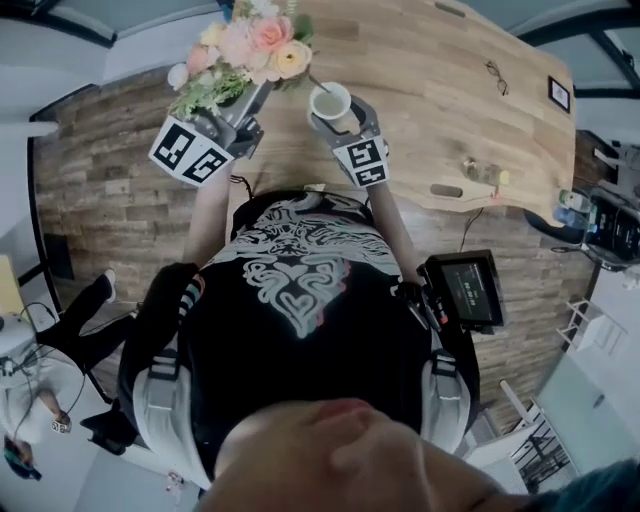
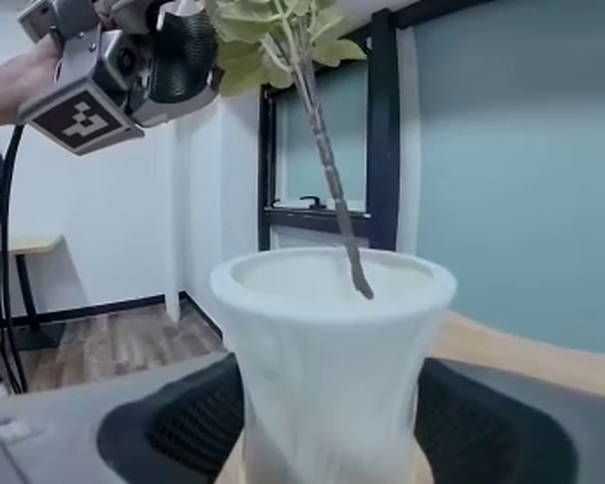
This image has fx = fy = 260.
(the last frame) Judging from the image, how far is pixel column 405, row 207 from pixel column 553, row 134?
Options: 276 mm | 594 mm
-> 594 mm
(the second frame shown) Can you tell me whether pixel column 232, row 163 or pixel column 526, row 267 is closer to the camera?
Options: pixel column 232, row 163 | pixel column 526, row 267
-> pixel column 526, row 267
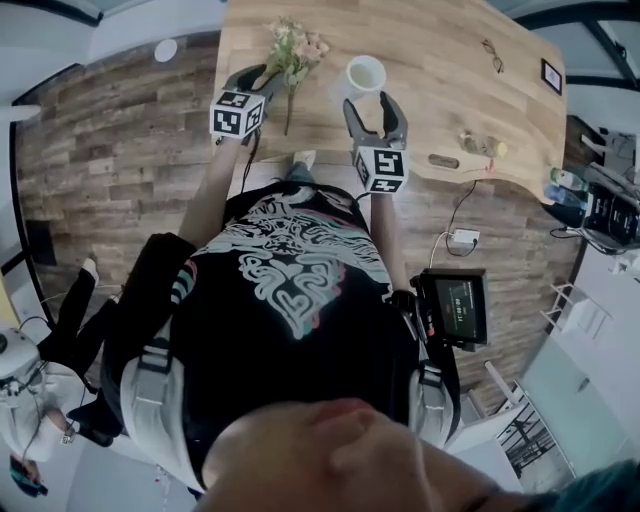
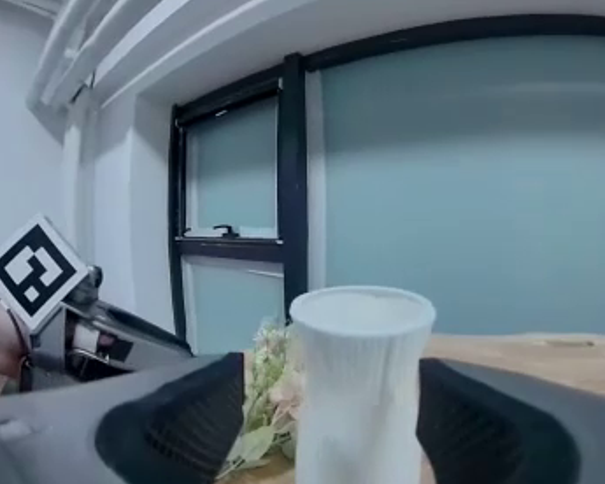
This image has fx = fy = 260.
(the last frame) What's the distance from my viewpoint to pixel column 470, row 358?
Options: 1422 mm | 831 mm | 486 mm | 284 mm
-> 486 mm
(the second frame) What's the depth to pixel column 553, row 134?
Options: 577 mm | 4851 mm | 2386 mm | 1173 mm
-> 577 mm
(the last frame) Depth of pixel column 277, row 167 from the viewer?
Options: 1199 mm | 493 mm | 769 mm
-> 1199 mm
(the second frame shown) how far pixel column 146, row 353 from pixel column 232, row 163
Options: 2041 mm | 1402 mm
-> 1402 mm
